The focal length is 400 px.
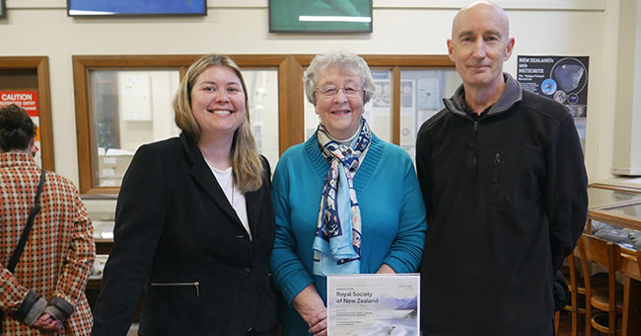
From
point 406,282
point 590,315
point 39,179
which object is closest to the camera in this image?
point 406,282

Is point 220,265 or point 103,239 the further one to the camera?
point 103,239

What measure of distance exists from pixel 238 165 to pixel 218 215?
0.73 ft

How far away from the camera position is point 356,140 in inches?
63.7

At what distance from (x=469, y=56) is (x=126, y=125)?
11.4ft

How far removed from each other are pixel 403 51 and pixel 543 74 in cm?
139

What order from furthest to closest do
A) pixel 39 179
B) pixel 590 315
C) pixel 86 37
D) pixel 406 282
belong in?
pixel 86 37, pixel 590 315, pixel 39 179, pixel 406 282

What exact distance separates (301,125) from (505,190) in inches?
104

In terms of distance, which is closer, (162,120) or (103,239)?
(103,239)

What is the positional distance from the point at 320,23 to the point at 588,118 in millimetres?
2804

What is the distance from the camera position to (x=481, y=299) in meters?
1.37

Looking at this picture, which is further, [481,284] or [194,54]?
[194,54]

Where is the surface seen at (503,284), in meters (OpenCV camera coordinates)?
(0.62, 0.39, 1.35)

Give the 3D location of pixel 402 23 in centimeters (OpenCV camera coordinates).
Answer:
(78, -137, 374)

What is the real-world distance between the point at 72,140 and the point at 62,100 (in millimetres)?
384

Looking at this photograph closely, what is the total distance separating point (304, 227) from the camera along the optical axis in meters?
1.54

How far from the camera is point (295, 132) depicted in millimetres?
3807

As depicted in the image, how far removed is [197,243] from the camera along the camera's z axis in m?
1.29

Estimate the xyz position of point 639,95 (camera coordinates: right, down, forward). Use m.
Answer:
(2.98, -0.68, 3.70)

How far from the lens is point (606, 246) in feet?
8.46

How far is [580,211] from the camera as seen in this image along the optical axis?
4.61 feet

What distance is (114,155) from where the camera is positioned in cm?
388

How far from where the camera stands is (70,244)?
208cm
